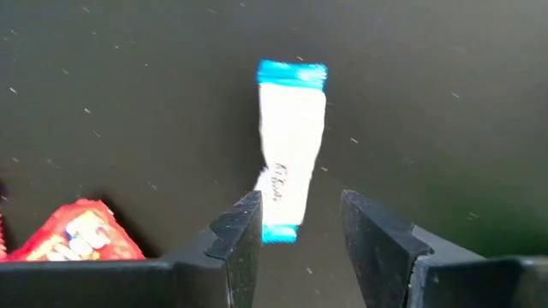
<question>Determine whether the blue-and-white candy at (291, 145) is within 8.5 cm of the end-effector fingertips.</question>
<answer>Yes.</answer>
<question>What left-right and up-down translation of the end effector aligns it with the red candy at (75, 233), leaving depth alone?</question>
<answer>Left 12.6 cm; down 4.0 cm.</answer>
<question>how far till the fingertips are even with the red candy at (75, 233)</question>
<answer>3.3 cm.</answer>
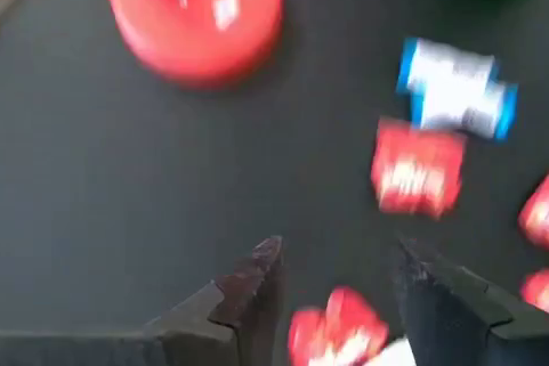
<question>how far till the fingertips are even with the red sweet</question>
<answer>15.1 cm.</answer>
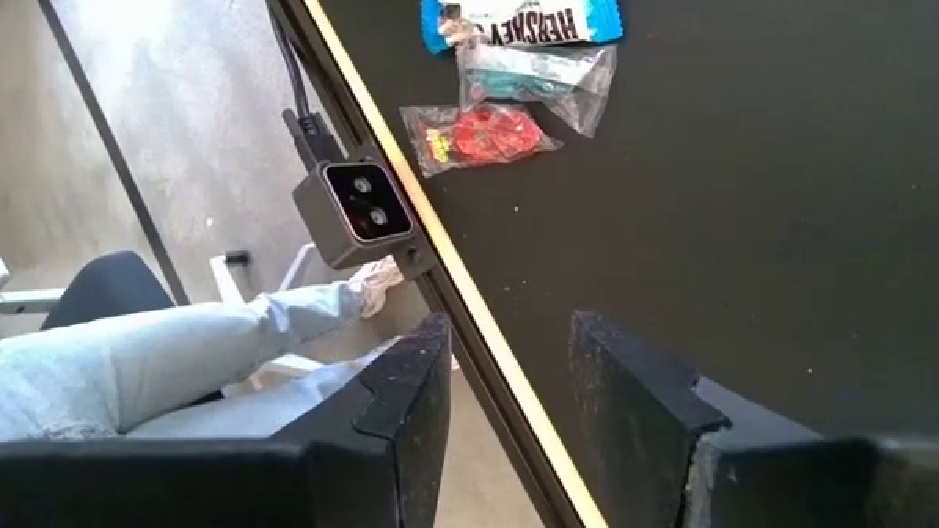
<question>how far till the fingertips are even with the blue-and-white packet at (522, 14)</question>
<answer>14.4 cm.</answer>
